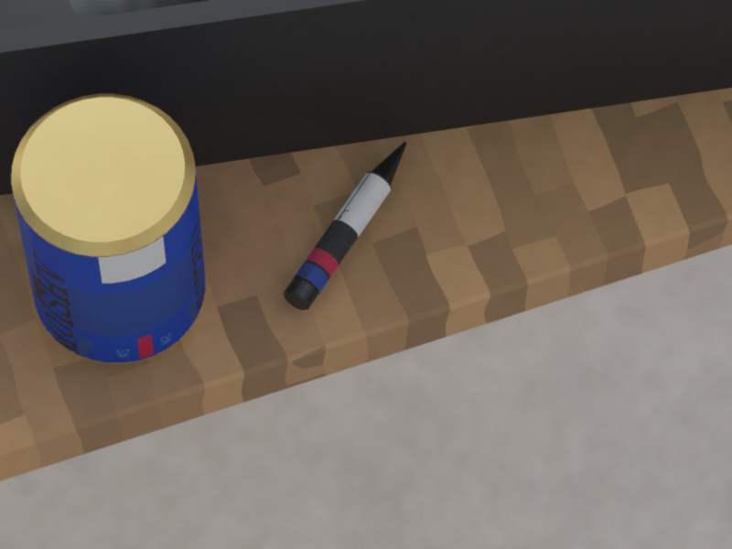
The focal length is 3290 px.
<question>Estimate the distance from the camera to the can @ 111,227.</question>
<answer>1.31 m</answer>
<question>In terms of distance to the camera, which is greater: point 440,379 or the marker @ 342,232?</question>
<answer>Point 440,379</answer>
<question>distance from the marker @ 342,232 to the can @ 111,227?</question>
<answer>0.14 m</answer>
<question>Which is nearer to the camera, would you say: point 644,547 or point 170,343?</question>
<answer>Point 170,343</answer>
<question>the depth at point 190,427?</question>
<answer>2.41 m</answer>
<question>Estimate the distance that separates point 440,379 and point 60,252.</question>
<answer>1.14 m</answer>
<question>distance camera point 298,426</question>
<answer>2.41 m</answer>
